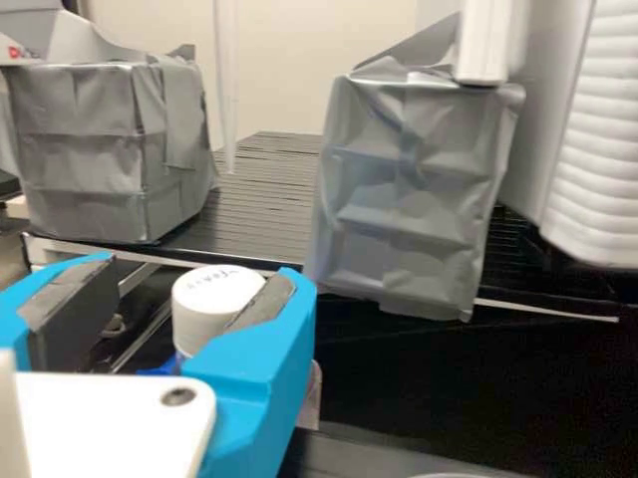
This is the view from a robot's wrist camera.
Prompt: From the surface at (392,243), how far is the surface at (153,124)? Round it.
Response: The direct distance between the surface at (392,243) and the surface at (153,124) works out to 0.17 meters.

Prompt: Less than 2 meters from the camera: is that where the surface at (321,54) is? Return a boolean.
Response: true

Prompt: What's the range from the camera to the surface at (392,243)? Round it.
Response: The camera is separated from the surface at (392,243) by 0.23 meters.

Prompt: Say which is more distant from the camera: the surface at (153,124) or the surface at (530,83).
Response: Between the surface at (530,83) and the surface at (153,124), the one that lies farther from the camera is the surface at (153,124).

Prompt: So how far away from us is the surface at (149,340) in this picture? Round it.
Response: Measured from the camera, the surface at (149,340) is 0.46 meters away.

